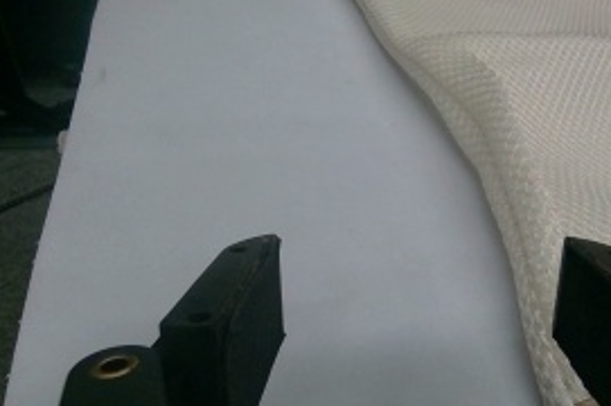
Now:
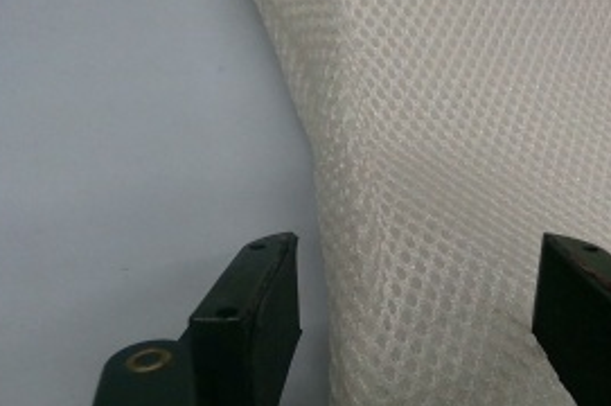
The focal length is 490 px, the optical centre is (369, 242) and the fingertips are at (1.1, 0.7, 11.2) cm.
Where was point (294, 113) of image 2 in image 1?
[456, 153]
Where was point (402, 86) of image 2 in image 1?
[543, 134]
